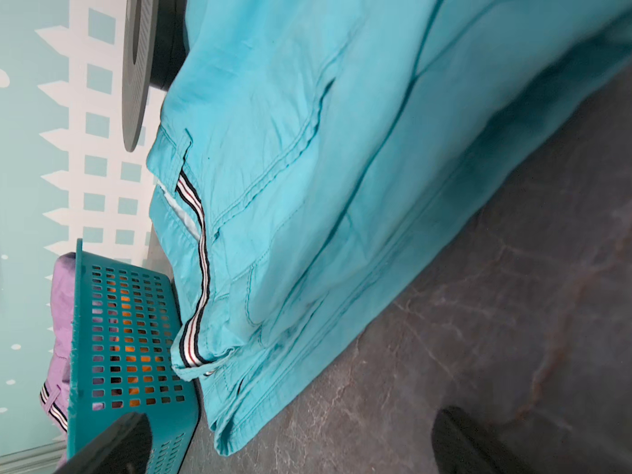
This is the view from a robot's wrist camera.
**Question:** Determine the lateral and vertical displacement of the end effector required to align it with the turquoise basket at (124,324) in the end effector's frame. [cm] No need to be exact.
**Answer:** Left 18 cm, then down 10 cm.

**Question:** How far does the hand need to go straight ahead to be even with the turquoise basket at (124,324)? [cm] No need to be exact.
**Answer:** ~19 cm.

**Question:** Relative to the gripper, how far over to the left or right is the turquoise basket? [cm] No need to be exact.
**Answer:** Left 18 cm.

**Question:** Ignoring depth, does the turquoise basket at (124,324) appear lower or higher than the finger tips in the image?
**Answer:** Higher.

